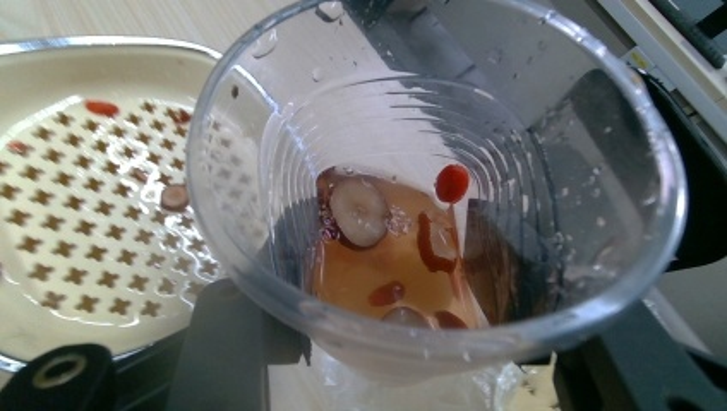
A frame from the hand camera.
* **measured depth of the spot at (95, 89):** 7.4 inches
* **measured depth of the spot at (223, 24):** 15.6 inches
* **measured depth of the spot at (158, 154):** 7.5 inches
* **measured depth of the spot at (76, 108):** 7.1 inches
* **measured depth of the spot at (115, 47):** 7.2 inches
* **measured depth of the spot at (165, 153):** 7.6 inches
